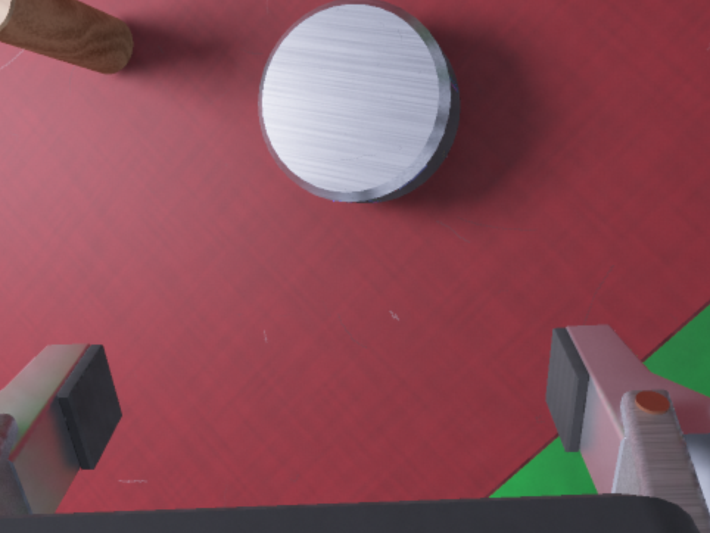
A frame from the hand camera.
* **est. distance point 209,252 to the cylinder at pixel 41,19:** 12.7 cm.
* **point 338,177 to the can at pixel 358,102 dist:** 3.2 cm.
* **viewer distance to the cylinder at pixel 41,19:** 26.9 cm.
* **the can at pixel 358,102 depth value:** 25.4 cm.
